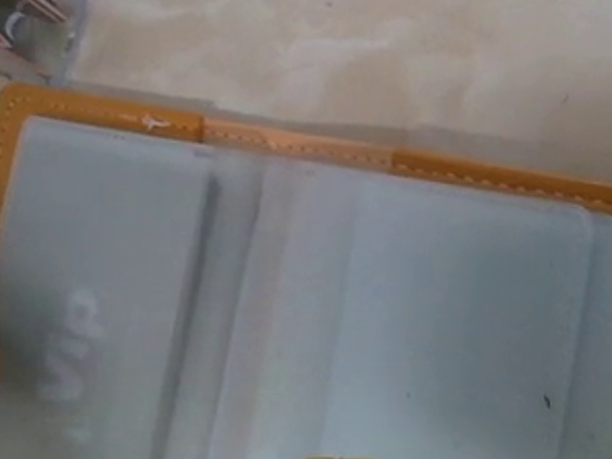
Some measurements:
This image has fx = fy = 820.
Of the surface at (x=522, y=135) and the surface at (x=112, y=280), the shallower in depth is the surface at (x=522, y=135).
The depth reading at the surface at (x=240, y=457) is 5.7 in.
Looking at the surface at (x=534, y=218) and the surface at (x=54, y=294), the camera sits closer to the surface at (x=534, y=218).
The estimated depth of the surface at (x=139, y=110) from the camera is 6.6 in.
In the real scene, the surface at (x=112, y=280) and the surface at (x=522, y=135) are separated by 3.3 in, point to point.
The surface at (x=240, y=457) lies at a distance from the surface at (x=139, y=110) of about 2.9 in.
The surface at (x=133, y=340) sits 6.3 in from the camera.
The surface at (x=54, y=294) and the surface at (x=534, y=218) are 3.9 in apart.
